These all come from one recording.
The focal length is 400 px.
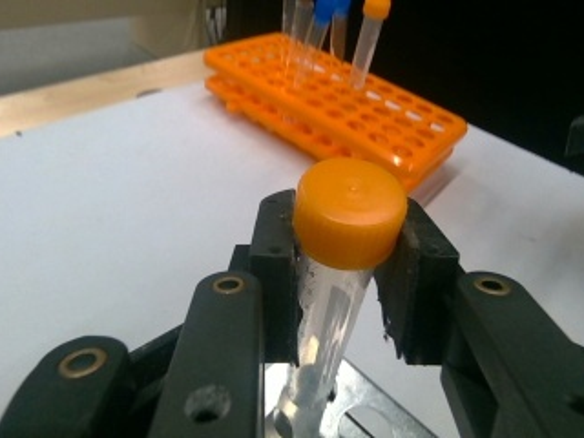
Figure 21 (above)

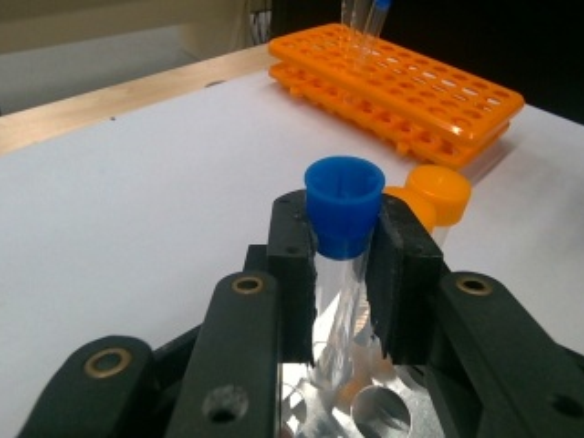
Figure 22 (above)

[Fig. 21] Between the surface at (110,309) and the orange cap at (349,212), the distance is 7.6 inches.
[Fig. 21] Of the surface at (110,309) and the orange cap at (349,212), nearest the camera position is the orange cap at (349,212).
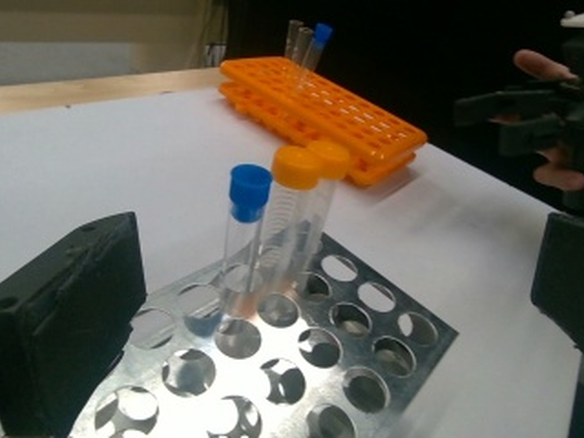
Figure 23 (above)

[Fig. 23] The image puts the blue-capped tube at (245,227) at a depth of 6.4 inches.
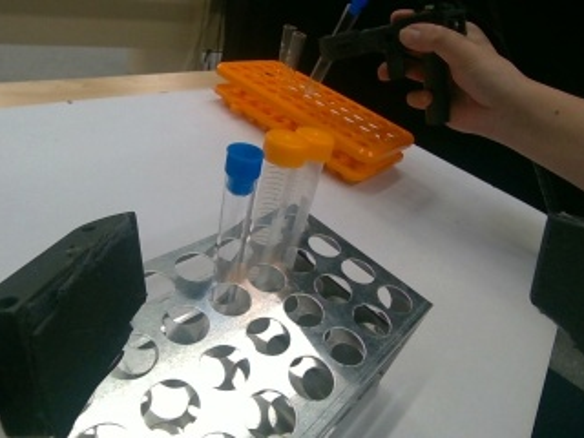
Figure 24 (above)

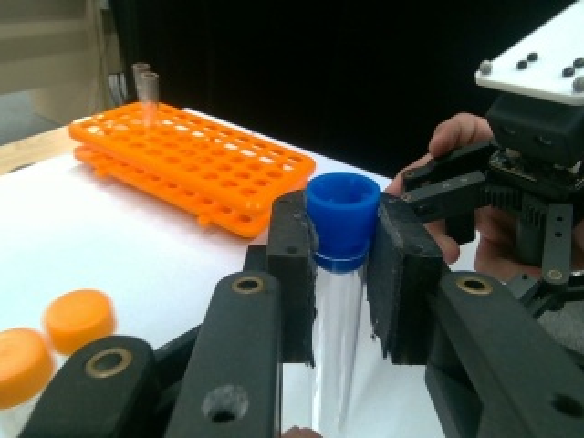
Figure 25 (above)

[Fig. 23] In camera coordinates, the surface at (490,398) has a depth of 10.0 inches.
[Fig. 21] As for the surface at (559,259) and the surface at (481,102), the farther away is the surface at (481,102).
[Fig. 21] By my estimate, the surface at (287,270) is 3.1 inches from the camera.
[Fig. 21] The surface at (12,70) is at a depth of 65.9 inches.
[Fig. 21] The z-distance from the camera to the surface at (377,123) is 13.4 inches.
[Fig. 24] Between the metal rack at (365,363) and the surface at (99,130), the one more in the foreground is the metal rack at (365,363).
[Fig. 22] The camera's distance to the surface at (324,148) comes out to 14.5 inches.
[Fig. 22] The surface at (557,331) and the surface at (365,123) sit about 9.1 inches from each other.
